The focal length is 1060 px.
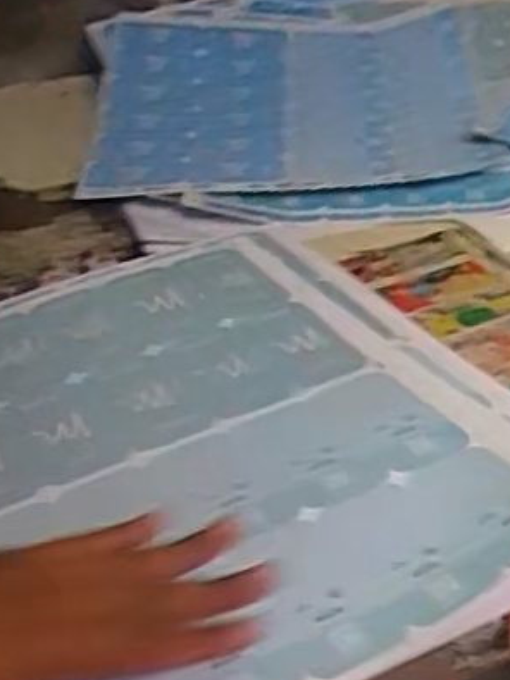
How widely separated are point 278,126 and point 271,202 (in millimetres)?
147

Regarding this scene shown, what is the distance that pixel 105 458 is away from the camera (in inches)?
24.06

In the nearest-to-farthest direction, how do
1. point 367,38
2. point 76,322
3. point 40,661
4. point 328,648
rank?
point 40,661, point 328,648, point 76,322, point 367,38

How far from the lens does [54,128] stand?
1.262m

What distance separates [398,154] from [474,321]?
305 mm

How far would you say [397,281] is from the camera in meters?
0.825

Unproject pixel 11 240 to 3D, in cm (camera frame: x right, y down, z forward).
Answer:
(-22.5, -9.2, 98.1)

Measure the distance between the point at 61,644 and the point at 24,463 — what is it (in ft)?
0.654

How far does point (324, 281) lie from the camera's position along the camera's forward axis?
0.771 m

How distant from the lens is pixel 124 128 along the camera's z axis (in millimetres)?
1141

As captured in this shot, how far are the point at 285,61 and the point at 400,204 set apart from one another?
0.284 meters

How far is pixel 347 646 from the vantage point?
476 mm

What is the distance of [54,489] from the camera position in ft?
1.933

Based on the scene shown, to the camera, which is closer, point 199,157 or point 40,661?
point 40,661

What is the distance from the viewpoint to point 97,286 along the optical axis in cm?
77.3

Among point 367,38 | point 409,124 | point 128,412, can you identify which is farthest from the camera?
point 367,38

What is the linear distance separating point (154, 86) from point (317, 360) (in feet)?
1.975

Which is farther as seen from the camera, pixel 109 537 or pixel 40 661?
pixel 109 537

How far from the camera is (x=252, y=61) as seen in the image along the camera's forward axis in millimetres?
1187

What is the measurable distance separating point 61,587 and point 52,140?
0.910 m

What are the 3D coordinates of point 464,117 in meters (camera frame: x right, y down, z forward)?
(0.205, -0.217, 1.071)

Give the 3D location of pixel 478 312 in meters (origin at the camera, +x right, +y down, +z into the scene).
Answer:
(0.162, -0.019, 0.781)

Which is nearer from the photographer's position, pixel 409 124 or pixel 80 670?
pixel 80 670
